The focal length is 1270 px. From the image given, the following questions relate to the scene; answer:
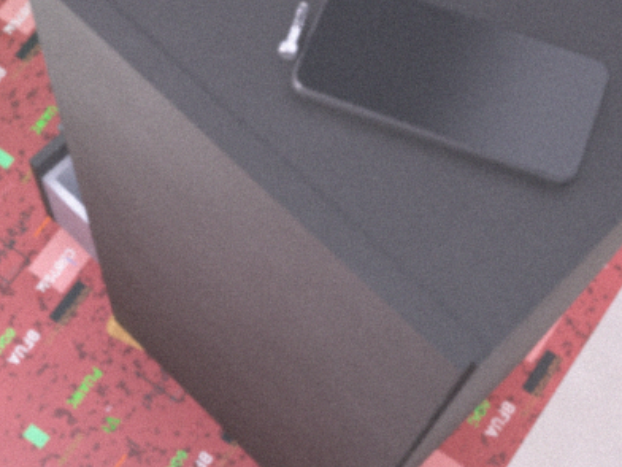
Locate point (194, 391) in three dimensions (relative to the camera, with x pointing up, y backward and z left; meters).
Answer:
(-0.148, -1.181, 0.109)

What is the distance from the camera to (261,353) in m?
0.862

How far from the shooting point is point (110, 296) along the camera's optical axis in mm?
1160

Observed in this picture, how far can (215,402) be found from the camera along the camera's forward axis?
1.138 m

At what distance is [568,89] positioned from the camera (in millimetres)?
633

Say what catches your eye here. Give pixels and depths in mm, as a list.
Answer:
- bolt (289, 45): 631 mm

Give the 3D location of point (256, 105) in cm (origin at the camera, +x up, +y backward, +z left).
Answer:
(6.3, -62.8, 2.7)

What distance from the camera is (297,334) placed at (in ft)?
2.478

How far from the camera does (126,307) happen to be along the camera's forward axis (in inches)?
44.78

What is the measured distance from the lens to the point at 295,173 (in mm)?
617

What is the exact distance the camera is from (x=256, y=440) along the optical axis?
111.7 centimetres
